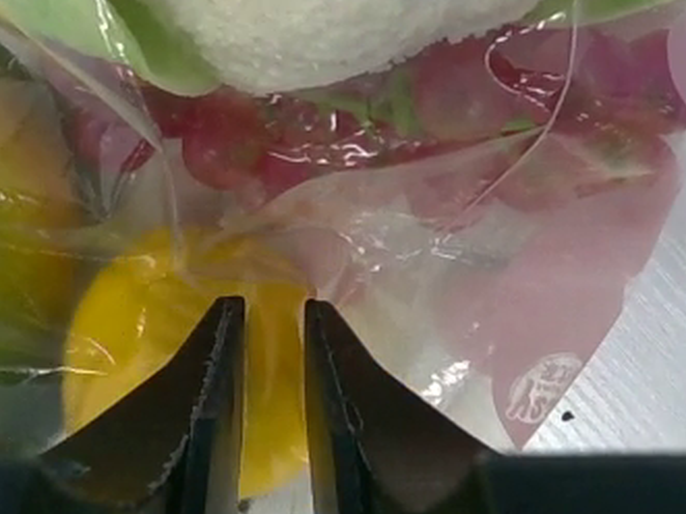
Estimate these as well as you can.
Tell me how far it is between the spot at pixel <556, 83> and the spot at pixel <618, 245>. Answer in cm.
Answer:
5
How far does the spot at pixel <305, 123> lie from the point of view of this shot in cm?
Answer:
13
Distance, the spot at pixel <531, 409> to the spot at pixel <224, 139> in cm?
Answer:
10
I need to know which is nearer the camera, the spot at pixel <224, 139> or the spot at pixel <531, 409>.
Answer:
spot at pixel <224, 139>
